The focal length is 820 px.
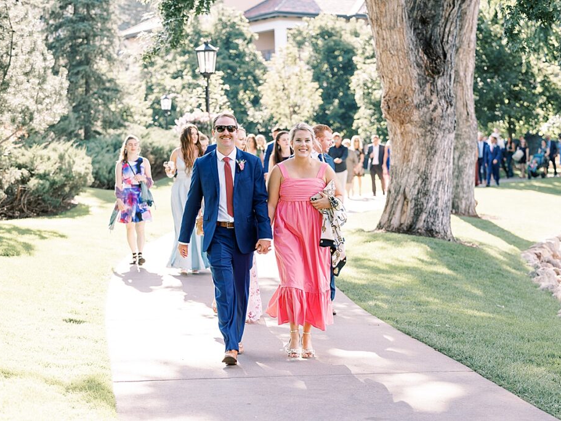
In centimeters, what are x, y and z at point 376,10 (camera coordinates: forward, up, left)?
(1417, 346, -166)

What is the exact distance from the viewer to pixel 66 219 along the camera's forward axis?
18.8m

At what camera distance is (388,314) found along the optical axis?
892 cm

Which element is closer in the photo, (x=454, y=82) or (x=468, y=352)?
(x=468, y=352)

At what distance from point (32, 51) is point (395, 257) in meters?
8.19

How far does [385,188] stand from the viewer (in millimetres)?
28369

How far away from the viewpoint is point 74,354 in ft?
22.2

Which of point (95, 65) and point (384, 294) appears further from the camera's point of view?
point (95, 65)

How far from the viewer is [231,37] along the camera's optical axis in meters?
53.1

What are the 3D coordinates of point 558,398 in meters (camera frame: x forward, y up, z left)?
(5.83, -1.33, -1.97)

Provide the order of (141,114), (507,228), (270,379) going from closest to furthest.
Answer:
(270,379) → (507,228) → (141,114)

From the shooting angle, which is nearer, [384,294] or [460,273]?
[384,294]

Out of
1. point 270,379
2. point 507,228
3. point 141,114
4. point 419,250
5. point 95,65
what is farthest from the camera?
point 141,114

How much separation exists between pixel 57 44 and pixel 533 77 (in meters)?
21.7

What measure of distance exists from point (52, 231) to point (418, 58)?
7.52m

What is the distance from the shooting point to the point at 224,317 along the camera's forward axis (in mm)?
6705

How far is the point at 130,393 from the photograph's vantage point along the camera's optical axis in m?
5.78

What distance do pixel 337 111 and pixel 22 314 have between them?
43527 mm

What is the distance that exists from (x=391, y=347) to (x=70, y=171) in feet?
49.4

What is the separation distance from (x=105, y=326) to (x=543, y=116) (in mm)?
33183

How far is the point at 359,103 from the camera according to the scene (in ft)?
139

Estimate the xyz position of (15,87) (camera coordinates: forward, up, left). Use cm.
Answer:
(1564, 237, 510)

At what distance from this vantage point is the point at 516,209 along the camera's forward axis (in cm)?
2305
